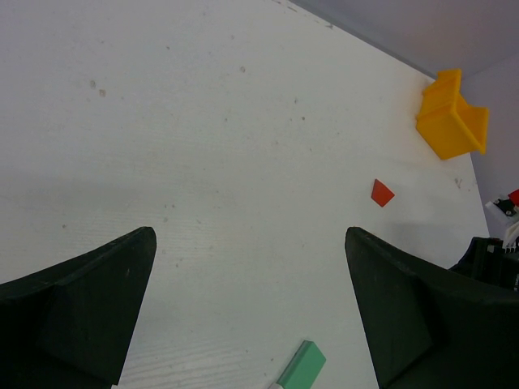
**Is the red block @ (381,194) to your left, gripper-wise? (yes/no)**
No.

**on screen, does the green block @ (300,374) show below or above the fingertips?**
Below.

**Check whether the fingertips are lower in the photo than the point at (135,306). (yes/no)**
No.

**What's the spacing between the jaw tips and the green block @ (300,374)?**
0.256 metres.

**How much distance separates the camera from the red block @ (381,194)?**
0.509 metres.

